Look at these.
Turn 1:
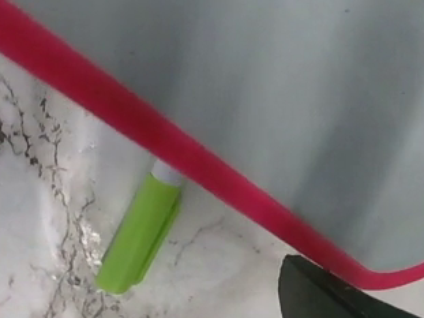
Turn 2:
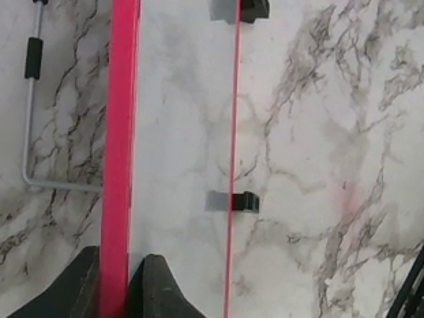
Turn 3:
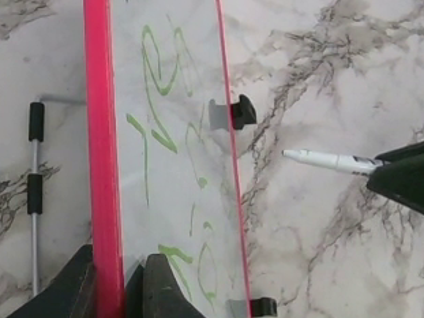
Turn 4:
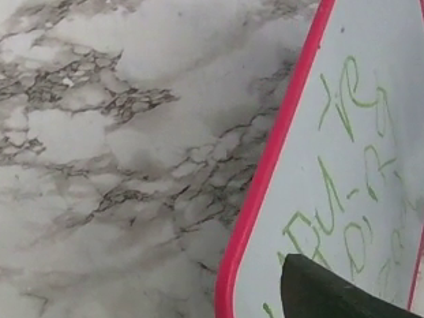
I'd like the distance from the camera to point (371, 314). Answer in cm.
10.1
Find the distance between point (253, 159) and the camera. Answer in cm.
45.6
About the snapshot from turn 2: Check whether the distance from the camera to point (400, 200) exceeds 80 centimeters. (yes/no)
No
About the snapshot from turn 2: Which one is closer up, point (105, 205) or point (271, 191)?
point (105, 205)
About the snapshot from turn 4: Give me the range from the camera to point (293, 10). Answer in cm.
54.9
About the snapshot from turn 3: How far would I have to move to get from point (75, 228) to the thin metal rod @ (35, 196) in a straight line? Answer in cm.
3.5
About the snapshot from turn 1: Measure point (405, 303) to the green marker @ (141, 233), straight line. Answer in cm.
9.4
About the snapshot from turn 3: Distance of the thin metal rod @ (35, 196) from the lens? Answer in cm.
34.2
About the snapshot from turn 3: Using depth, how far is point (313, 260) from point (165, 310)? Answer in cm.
36.5
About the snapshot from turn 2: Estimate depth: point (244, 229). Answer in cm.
42.3
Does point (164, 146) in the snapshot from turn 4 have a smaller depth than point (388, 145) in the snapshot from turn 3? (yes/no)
Yes
